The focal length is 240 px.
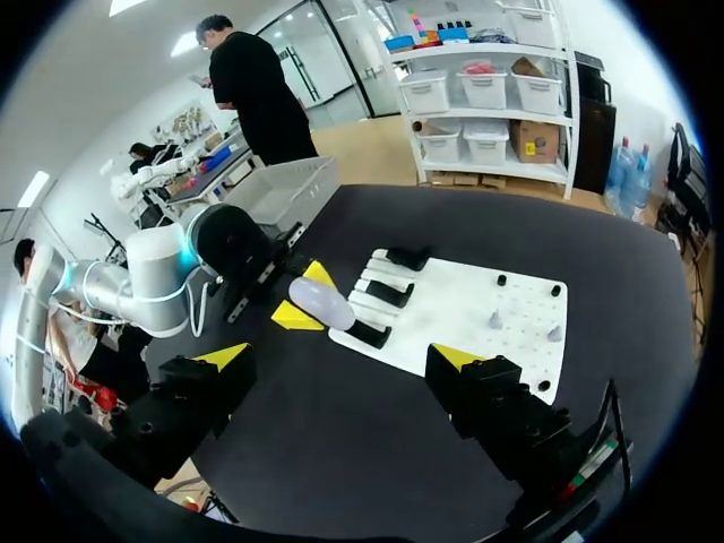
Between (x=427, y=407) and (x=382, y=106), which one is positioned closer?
(x=427, y=407)

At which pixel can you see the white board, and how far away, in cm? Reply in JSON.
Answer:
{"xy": [475, 296], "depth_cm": 26.6}

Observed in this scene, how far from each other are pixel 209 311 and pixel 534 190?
1.885 m

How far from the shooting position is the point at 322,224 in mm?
496

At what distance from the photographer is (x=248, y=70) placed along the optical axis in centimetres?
74.0

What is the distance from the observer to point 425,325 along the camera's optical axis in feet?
0.889

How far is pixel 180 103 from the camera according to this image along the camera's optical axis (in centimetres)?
265.4

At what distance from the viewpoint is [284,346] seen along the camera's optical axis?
334mm

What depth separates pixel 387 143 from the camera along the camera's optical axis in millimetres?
2383

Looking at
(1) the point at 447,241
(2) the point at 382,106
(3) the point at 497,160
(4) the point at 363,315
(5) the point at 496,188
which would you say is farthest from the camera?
(2) the point at 382,106

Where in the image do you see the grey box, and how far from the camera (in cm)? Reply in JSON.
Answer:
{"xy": [284, 187], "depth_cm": 69.2}

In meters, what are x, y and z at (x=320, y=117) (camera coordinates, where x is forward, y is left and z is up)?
(3.535, 0.472, 2.527)

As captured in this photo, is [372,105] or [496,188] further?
[372,105]

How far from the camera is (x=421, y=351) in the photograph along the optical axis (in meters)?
0.253

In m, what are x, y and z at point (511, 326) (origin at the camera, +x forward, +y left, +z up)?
(0.223, -0.189, -0.072)

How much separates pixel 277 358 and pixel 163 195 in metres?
3.364

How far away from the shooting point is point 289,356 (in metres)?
0.319

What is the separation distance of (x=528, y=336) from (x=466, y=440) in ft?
0.437

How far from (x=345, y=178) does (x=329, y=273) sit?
196.0cm
